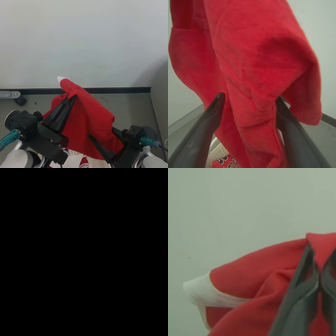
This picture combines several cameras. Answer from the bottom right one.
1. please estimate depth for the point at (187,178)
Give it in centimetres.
47.7 cm
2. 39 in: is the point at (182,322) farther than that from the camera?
no
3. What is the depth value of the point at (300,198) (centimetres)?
56.9 cm
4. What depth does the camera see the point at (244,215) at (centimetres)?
54.1 cm
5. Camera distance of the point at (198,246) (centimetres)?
53.7 cm
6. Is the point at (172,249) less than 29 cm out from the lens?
no
